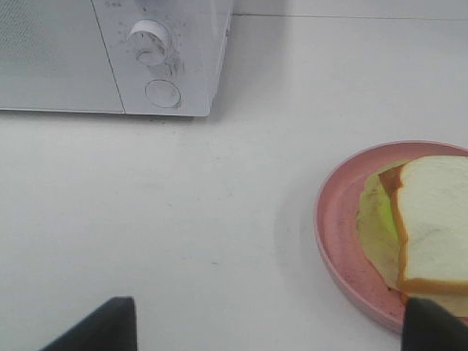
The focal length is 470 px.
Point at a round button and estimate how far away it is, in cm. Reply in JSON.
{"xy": [162, 92], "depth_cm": 49.5}
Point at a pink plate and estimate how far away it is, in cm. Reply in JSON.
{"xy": [359, 281], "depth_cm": 40.1}
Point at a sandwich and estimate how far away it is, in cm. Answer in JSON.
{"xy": [444, 234], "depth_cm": 37.8}
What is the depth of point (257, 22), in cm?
67.4
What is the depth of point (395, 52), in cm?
62.9
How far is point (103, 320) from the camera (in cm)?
10.0
